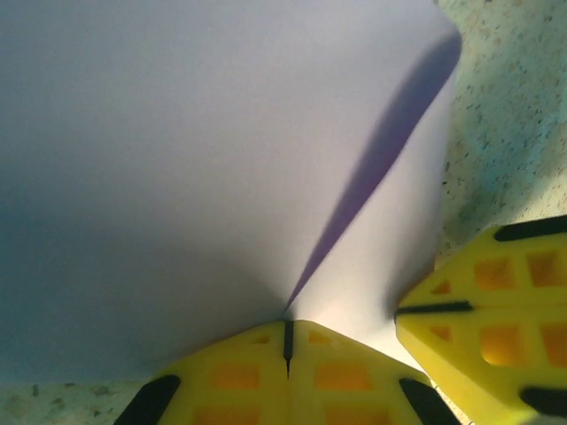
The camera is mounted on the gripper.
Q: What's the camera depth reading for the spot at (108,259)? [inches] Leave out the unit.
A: 2.4
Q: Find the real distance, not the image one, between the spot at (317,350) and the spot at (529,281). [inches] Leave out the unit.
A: 2.4
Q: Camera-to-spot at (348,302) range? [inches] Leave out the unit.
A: 4.1
